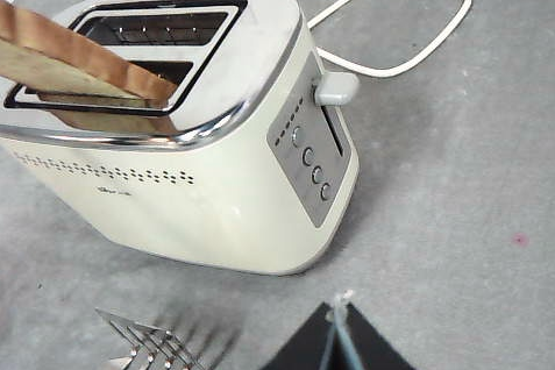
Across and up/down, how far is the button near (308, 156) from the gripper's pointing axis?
left by 24mm, then down by 26mm

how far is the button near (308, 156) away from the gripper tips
251mm

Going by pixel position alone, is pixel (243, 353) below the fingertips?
yes

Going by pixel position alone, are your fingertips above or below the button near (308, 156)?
below

